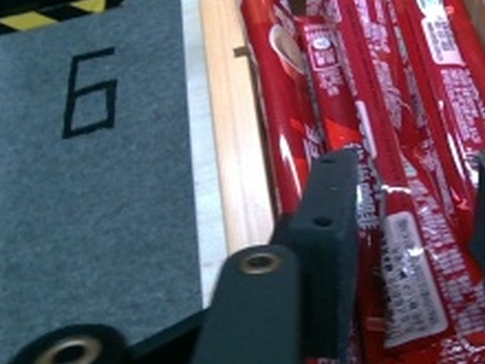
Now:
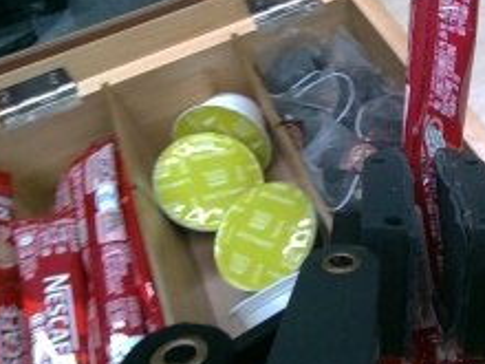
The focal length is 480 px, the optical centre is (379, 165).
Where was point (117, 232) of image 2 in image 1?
[455, 53]
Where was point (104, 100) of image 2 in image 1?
out of view
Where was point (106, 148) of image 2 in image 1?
out of view
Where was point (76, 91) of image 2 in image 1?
out of view
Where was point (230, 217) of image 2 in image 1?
out of view
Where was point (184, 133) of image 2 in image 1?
out of view
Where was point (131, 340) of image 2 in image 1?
out of view
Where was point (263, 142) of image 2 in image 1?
out of view
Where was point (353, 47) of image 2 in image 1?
out of view
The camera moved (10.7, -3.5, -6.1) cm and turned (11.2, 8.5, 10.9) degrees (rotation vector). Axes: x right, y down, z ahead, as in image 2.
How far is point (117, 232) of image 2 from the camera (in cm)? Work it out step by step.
Match in image 1: (455, 53)
Lens distortion: small
Without the rotation = (455, 53) rotated by (-11.2, -8.5, -10.9) degrees = (369, 144)
Shift in x = 369 - 117 = 252 px
Pixels from centre = 369 - 379 = -10 px
Depth = (focal length * move right - pixels from centre * move ahead) / shift = (480 * 10.7 - (-10) * (-6.1)) / 252 = (5136 - 61) / 252 = 5075 / 252 = 20.1 cm
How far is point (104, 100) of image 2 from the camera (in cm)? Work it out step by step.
Match in image 1: out of view, so can't triangulate
Depth ≈ 24.7 cm
